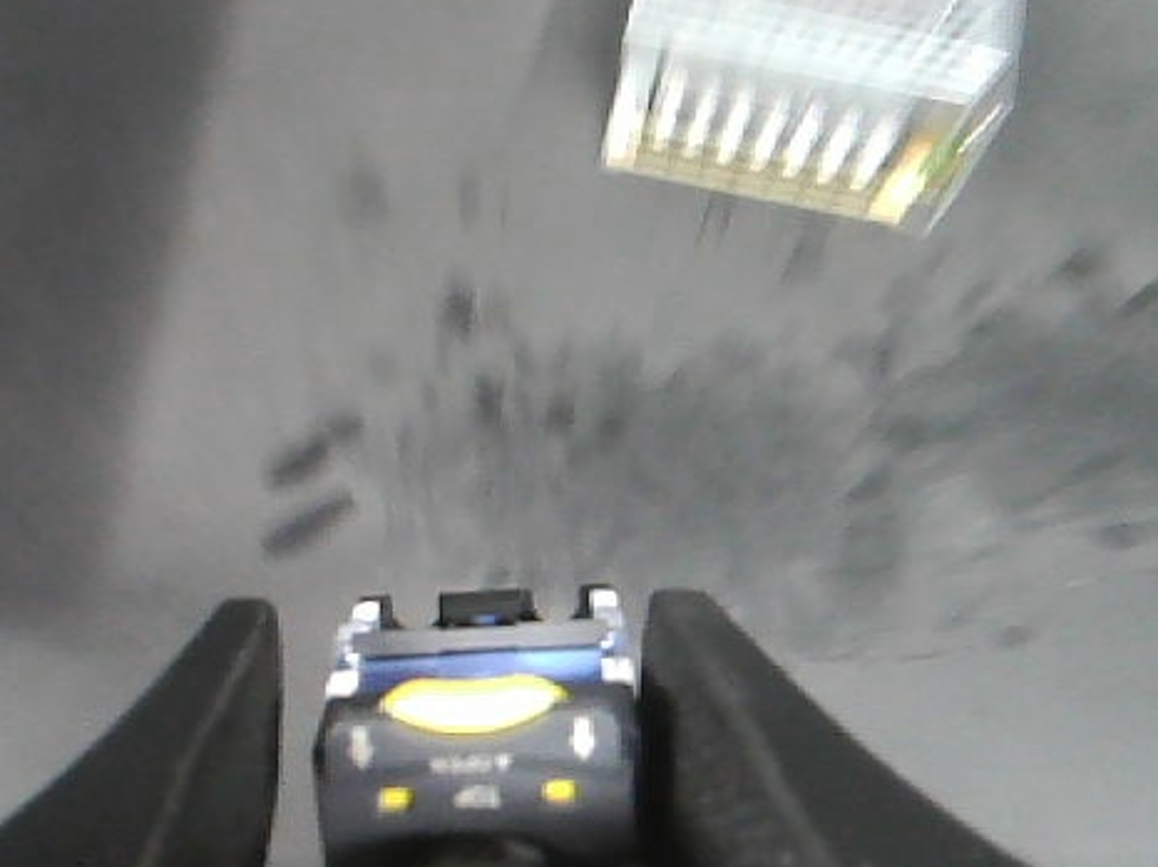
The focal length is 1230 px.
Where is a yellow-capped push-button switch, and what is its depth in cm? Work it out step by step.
Location: (498, 701)
Edges: (381, 710), (562, 701)
Size in the image = sqrt((562 - 381)**2 + (710 - 701)**2) = 181 px
Real size ~ 1.4 cm
Depth = focal length * real size / size in the image = 1230 * 1.4 / 181 = 9.5 cm
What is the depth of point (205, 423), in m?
0.325
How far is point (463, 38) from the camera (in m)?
0.391
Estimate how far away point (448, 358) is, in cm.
33.3
